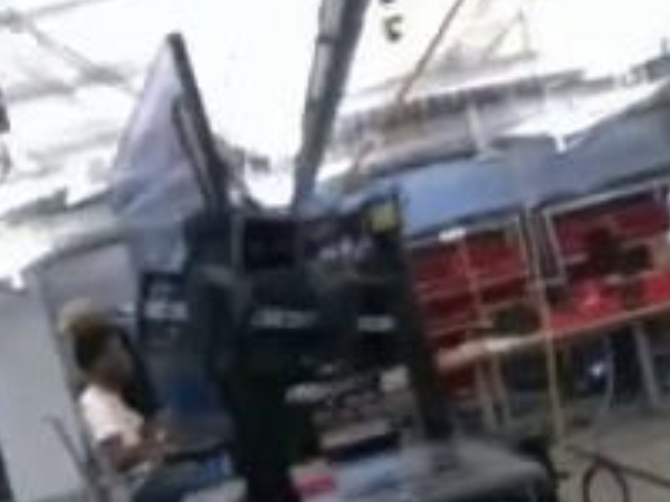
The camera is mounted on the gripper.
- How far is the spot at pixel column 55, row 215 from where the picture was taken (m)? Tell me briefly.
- Roughly 4.84 m from the viewpoint.
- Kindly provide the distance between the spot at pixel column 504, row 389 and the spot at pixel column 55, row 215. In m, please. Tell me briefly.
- Close to 2.17 m.
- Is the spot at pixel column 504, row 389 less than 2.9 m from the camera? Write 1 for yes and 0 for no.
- 0
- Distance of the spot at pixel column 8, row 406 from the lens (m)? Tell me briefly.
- I'd estimate 4.79 m.
